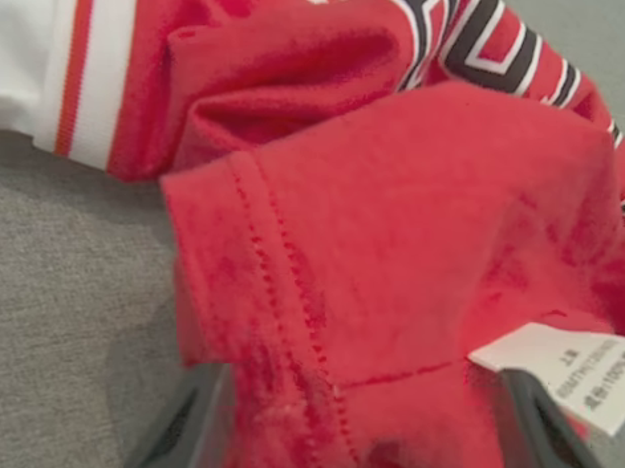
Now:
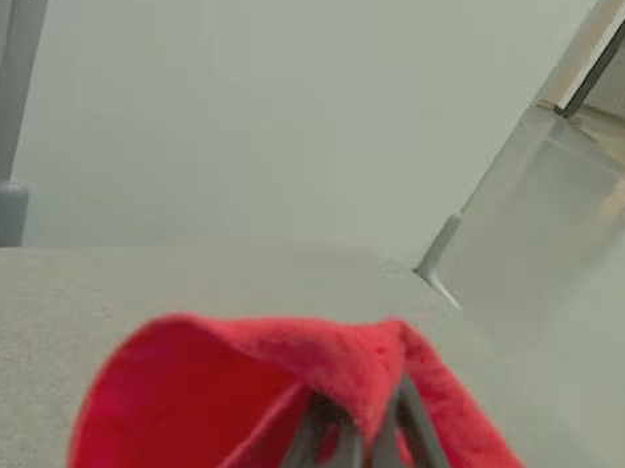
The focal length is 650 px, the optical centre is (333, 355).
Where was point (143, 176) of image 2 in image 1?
out of view
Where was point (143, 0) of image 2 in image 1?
out of view
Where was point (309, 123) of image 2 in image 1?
out of view
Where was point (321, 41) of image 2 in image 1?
out of view
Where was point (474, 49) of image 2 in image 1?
out of view
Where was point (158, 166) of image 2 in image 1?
out of view
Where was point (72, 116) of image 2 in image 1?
out of view
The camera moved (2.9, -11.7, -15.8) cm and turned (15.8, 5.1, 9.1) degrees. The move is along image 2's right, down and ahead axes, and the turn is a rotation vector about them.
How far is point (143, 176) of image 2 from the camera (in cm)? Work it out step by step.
Match in image 1: out of view, so can't triangulate
Depth by eye ≈ 86.2 cm
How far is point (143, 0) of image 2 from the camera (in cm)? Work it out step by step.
Match in image 1: out of view, so can't triangulate
Depth by eye ≈ 69.4 cm
